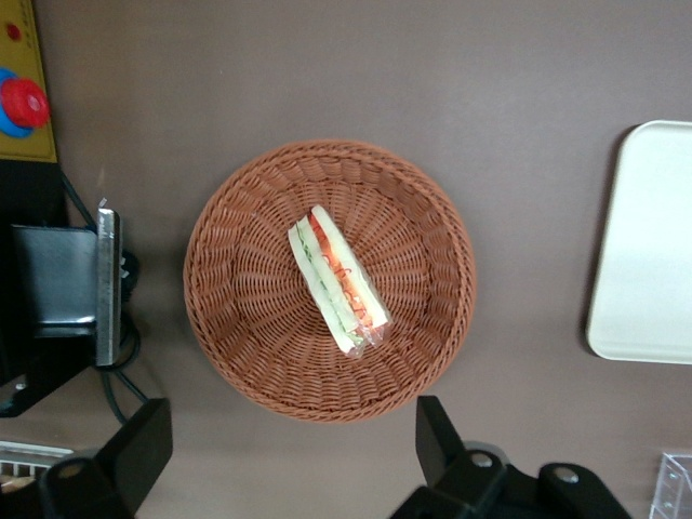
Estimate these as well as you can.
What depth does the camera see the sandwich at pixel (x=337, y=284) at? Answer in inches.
about 14.8 inches
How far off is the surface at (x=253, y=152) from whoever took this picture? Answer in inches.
about 17.6 inches
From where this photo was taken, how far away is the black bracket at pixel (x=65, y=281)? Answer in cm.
about 41.3 centimeters
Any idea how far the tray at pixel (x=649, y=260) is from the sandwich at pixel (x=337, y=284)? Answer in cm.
about 35.9 centimeters
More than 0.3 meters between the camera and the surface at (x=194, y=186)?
yes
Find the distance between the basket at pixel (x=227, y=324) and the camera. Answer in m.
about 0.455 meters
